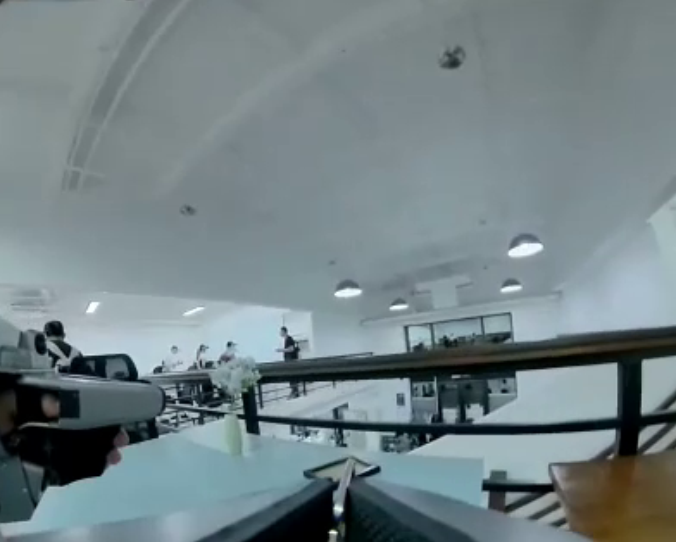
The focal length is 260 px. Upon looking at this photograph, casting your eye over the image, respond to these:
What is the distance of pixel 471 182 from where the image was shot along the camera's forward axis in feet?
11.610

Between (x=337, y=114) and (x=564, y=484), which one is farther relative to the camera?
(x=337, y=114)

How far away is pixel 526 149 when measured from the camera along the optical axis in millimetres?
2911

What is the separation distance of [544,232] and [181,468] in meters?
5.631

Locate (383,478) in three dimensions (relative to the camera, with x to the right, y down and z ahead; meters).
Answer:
(0.097, 0.432, 0.427)

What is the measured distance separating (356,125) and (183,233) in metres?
2.451

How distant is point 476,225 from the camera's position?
4344mm

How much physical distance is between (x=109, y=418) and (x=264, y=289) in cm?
483.5

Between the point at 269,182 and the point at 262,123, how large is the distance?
765 millimetres

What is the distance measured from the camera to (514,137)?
280.9cm

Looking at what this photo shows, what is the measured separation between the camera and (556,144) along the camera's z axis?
2.735 meters

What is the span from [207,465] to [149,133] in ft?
9.507

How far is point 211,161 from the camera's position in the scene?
8.976ft

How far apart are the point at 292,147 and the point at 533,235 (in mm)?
3273

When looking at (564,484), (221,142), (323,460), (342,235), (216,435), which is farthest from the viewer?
(342,235)

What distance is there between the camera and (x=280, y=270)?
15.320 feet

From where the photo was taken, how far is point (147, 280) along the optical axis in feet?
10.810

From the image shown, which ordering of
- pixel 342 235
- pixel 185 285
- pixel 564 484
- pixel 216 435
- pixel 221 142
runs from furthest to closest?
pixel 342 235 → pixel 185 285 → pixel 221 142 → pixel 216 435 → pixel 564 484

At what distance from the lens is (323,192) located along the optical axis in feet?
11.742

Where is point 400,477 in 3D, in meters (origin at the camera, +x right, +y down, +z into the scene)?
(0.136, 0.429, 0.426)

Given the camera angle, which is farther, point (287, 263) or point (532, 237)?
point (287, 263)

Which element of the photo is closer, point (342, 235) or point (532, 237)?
point (532, 237)

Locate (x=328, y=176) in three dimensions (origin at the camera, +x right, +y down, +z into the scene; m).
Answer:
(-0.121, -1.195, 3.366)
